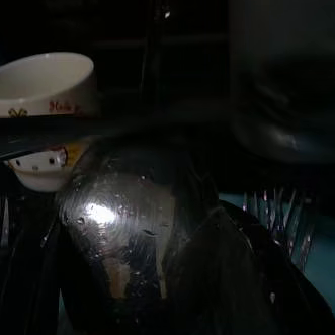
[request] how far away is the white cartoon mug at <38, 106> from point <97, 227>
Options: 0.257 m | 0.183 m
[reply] 0.183 m
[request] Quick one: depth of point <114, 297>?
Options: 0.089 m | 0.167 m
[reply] 0.089 m
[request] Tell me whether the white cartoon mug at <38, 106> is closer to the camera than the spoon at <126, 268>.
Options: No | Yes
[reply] No
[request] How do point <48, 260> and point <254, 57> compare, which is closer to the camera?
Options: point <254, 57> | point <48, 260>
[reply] point <48, 260>
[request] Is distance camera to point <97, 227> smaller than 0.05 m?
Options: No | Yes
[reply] No
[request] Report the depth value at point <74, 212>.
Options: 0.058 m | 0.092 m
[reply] 0.092 m
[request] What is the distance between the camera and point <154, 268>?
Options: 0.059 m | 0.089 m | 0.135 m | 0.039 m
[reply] 0.089 m
